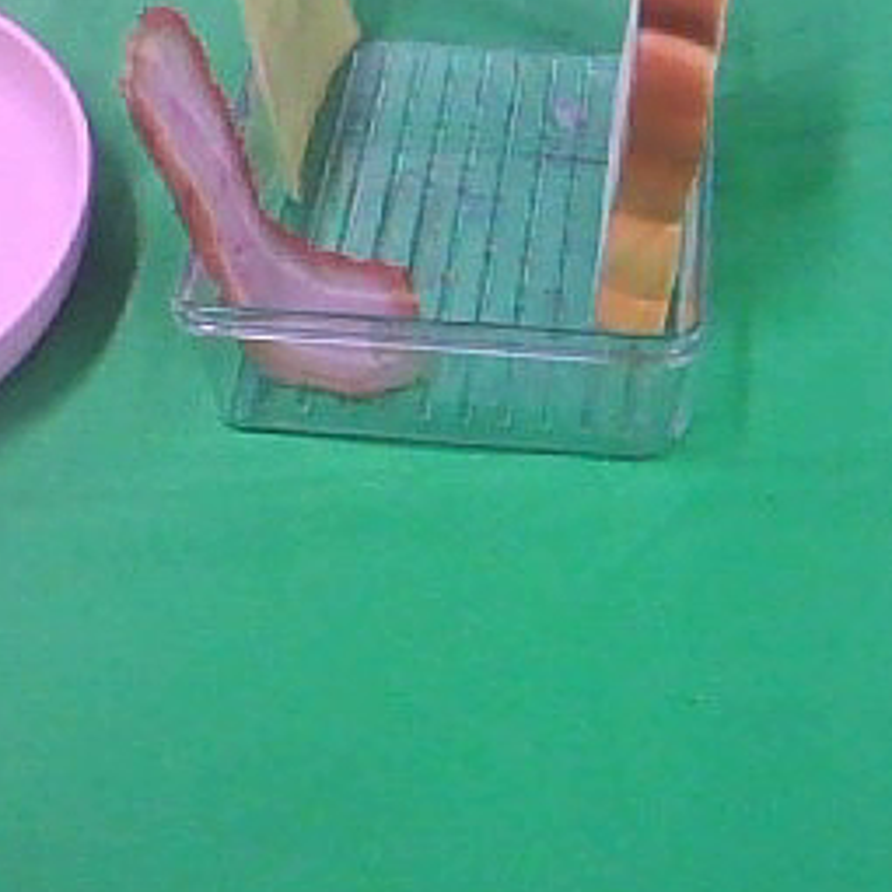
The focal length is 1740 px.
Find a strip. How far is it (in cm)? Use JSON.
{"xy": [264, 267], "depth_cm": 45.4}
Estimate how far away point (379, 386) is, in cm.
45.6
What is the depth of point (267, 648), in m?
0.417
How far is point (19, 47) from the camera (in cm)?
51.5
